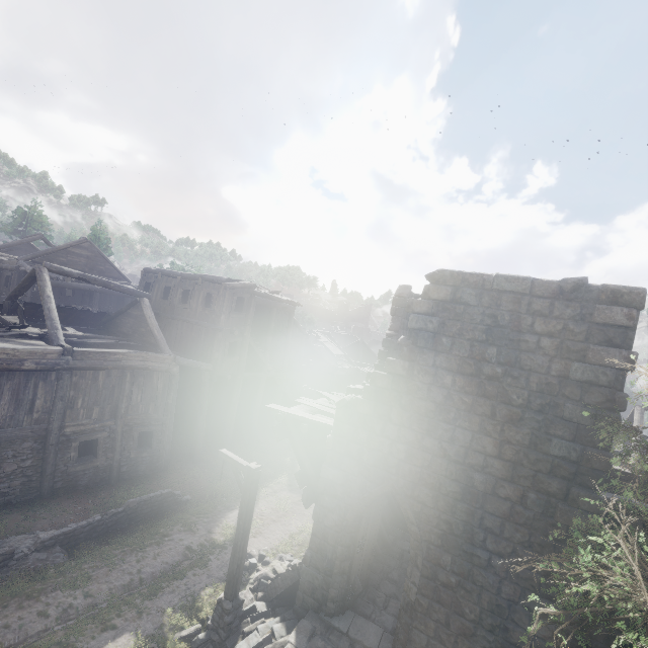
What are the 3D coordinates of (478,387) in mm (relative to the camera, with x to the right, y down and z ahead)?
(3626, 1486, 7609)

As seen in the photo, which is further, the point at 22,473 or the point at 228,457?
the point at 22,473

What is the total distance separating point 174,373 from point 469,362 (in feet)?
46.3

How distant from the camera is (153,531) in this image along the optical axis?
11.8 metres

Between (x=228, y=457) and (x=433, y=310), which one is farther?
(x=228, y=457)

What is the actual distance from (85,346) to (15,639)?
1064cm

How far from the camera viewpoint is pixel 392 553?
1194 centimetres

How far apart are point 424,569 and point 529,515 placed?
280 cm

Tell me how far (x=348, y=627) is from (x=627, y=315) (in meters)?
10.1

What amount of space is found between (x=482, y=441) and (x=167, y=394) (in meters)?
14.6

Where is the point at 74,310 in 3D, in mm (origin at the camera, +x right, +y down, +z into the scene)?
(-14455, -792, 18766)

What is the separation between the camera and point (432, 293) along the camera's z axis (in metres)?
8.16

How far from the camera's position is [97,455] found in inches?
550

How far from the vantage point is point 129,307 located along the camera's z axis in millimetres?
19406

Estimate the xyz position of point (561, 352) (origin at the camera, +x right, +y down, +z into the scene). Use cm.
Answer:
(510, 62, 696)

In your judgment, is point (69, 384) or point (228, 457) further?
point (69, 384)

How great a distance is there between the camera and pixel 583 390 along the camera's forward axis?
6.76m

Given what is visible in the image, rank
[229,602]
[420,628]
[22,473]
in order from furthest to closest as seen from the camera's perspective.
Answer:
1. [22,473]
2. [229,602]
3. [420,628]

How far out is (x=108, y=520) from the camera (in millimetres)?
11555

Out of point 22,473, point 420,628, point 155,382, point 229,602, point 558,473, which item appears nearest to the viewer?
point 558,473

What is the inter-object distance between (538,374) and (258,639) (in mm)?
9360

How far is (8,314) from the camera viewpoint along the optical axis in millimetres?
14820

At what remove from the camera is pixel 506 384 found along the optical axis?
7.37 metres
